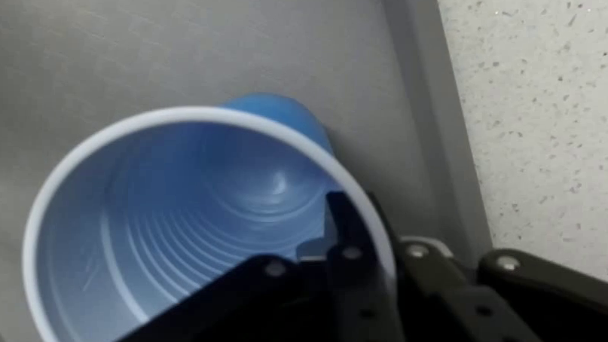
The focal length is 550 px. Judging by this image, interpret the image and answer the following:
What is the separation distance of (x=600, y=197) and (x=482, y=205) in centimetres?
5.8

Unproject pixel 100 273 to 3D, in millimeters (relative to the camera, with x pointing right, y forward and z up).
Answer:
(-63, 166, -32)

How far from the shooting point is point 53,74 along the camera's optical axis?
9.77 inches

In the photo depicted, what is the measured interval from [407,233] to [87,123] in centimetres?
16.9

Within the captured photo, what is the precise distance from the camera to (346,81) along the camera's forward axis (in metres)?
0.26

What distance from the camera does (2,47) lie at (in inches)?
9.55

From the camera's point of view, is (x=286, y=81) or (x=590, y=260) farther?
(x=590, y=260)

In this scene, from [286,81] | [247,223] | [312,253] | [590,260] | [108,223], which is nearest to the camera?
[312,253]

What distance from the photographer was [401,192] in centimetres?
27.9

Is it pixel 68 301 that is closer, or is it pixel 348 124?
pixel 68 301

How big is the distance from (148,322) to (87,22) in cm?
18.0

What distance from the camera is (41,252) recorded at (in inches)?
5.59

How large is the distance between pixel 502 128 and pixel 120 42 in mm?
181

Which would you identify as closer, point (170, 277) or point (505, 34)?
point (170, 277)

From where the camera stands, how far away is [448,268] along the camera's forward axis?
127mm

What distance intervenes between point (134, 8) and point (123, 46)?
18 millimetres

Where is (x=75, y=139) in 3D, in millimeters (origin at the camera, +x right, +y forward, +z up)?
(-112, 262, 15)

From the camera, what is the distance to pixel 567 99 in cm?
26.6

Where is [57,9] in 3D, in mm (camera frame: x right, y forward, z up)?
(-109, 237, 72)

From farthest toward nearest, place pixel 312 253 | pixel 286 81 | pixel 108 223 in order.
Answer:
pixel 286 81
pixel 108 223
pixel 312 253

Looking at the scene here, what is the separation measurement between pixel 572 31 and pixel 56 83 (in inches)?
9.16

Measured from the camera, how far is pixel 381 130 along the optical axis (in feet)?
0.87

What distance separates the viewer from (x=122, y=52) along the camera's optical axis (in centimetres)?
24.5
